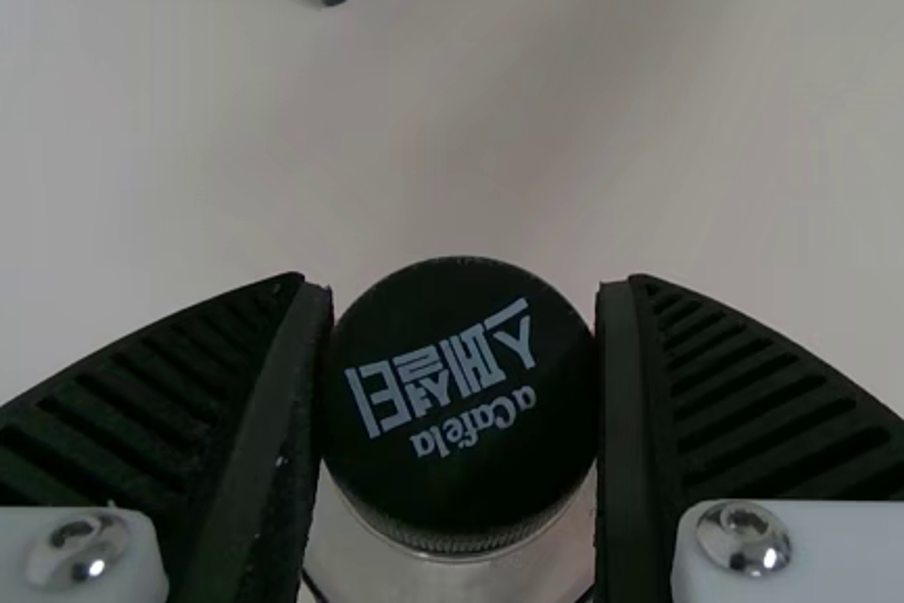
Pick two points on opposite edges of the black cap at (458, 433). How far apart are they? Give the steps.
Actual size ≈ 3.8 cm
Endpoints: (458, 257), (458, 537)
Apparent size = 537 - 257 = 280 px
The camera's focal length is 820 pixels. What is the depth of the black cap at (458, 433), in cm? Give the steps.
Distance from the camera = focal length × actual size / apparent size = 820 × 3.8 / 280 = 11.1 cm
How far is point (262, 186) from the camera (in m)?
0.37
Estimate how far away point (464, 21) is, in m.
0.43
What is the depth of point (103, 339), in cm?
33.2
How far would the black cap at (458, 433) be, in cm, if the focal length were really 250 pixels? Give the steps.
Distance from the camera = focal length × actual size / apparent size = 250 × 3.8 / 280 = 3.4 cm
